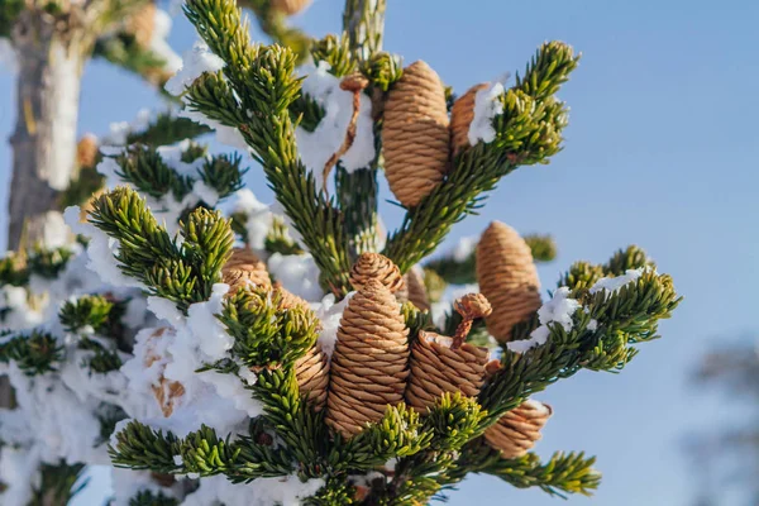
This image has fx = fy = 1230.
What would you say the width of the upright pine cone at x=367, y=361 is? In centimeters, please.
~3.4 centimeters
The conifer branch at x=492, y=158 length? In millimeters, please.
~136 millimeters
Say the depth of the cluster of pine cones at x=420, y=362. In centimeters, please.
~56.4 centimeters
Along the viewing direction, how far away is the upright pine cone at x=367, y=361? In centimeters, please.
~55.3 centimeters
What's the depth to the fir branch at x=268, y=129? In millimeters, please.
~597 millimeters
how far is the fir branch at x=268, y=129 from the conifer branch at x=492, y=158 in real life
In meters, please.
~0.111 meters
